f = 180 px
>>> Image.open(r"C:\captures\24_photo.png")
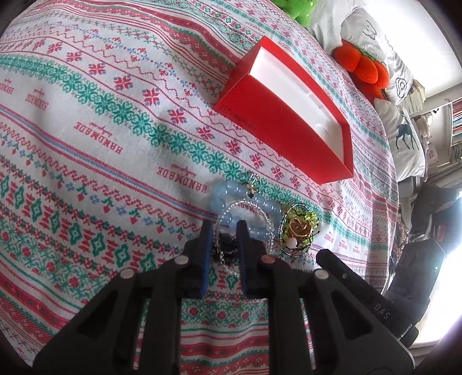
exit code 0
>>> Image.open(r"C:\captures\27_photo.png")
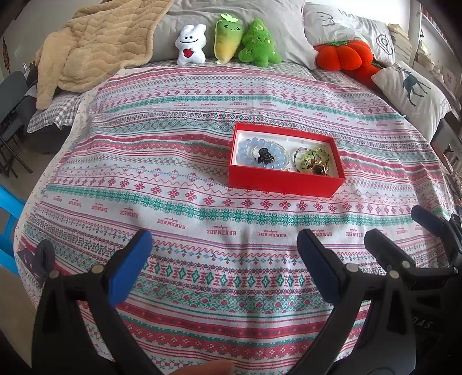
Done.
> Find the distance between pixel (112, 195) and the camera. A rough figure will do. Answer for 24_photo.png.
approximately 9 cm
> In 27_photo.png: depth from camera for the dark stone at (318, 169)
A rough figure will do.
approximately 23 cm
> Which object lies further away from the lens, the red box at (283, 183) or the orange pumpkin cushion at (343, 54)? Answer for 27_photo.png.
the orange pumpkin cushion
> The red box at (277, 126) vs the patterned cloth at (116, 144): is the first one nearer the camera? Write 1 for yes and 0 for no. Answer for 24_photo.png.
0
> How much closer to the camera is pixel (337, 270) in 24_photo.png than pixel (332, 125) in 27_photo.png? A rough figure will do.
24 cm
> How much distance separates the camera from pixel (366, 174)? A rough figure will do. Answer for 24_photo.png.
approximately 35 cm
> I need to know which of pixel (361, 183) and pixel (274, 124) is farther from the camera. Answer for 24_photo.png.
pixel (361, 183)
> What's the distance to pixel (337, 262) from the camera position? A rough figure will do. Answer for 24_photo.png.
approximately 13 cm
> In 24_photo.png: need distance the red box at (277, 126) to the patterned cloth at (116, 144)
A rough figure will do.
approximately 13 cm
